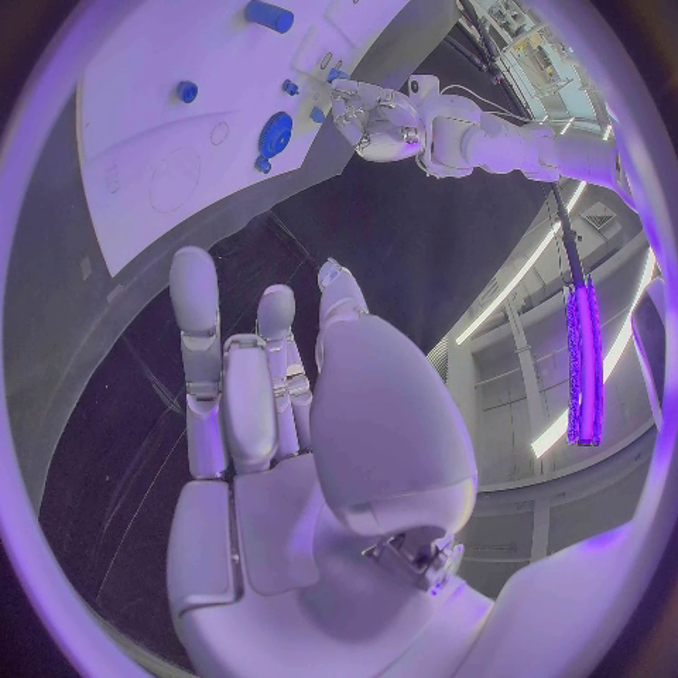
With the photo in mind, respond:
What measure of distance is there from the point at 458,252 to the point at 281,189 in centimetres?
105.8

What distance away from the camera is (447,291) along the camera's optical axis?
1082mm

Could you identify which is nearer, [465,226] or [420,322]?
[465,226]

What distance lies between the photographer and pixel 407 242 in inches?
37.64

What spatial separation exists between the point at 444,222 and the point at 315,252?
2.421ft

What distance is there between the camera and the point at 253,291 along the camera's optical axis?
2.520 ft

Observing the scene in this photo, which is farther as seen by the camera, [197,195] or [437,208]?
[437,208]

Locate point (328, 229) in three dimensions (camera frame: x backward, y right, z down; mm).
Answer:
(-930, -23, -456)

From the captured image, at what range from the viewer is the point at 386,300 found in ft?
3.70

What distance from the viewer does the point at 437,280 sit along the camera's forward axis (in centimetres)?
105.1

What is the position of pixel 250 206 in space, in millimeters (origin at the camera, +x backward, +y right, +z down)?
(-313, -158, -204)

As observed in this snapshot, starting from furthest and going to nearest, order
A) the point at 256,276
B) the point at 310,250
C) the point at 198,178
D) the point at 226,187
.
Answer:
the point at 310,250 → the point at 256,276 → the point at 226,187 → the point at 198,178

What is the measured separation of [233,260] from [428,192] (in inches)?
39.21

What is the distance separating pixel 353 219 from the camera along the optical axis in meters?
0.91

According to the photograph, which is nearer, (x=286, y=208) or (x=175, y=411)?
(x=175, y=411)

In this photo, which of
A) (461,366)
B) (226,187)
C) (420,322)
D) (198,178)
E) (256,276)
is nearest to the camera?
(198,178)

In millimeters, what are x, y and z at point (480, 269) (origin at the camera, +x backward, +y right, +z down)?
(-989, 965, -364)

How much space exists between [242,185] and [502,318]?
334.0 centimetres

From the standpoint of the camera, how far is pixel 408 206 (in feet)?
2.83

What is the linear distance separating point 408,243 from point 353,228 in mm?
317

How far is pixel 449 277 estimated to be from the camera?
103.6 centimetres

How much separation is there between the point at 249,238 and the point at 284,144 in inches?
25.08

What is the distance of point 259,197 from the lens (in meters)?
0.32
